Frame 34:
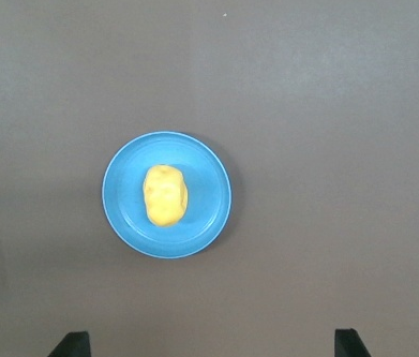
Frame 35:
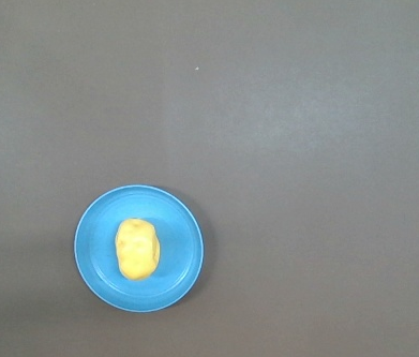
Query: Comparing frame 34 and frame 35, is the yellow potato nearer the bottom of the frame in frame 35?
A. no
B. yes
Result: B
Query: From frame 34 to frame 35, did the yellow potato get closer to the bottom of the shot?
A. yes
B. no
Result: A
